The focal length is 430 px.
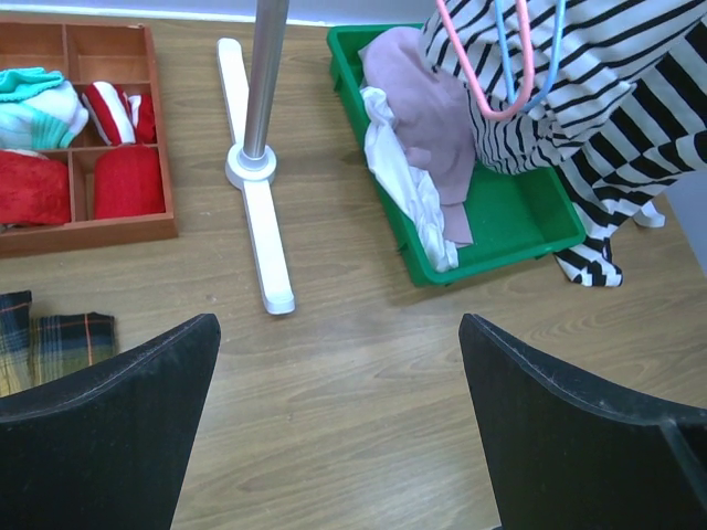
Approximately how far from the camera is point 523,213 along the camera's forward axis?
24.49 inches

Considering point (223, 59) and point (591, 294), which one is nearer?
point (223, 59)

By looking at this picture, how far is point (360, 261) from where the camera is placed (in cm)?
53.1

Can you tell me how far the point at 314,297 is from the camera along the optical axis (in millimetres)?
499

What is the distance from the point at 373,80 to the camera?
0.568 meters

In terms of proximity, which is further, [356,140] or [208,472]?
[356,140]

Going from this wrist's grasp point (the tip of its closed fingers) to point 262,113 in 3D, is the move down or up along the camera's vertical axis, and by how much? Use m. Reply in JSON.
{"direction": "up", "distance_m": 0.174}

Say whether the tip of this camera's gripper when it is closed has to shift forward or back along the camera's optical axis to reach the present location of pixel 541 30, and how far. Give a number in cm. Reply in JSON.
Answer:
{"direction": "forward", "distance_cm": 18.0}

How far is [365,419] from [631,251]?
49.3 cm

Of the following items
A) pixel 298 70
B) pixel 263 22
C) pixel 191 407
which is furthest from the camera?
pixel 298 70

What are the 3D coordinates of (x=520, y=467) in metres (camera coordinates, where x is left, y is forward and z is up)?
(-0.038, 0.098, -0.045)

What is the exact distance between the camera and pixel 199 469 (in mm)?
410

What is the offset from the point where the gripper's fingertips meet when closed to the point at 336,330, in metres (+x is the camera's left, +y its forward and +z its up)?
(0.016, 0.344, -0.050)

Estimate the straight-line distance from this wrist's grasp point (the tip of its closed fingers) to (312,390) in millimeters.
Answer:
335

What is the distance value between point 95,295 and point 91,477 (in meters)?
0.419

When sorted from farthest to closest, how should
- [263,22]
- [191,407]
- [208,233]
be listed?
[208,233] > [263,22] > [191,407]

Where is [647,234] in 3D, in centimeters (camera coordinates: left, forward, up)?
(-46.3, 68.1, 5.7)

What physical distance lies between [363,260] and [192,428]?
414mm

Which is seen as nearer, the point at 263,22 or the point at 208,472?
the point at 263,22

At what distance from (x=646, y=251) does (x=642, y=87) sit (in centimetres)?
26.3

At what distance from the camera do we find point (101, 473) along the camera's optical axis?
0.083m

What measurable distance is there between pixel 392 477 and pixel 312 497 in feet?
0.285

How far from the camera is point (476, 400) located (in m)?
0.133

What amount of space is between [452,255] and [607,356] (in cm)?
26.2

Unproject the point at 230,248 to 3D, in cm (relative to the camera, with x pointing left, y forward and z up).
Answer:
(14.4, 49.3, 2.4)

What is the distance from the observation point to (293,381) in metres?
0.461

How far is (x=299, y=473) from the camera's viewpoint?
43.2cm
